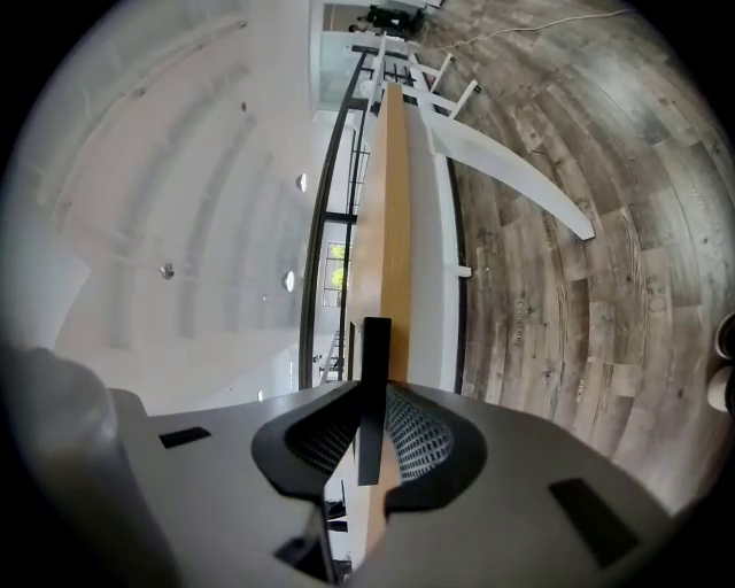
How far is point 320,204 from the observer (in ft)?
3.470

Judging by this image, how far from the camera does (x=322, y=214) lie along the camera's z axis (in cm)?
105.3

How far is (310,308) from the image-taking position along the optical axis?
991 mm

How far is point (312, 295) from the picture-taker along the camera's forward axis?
1.007m
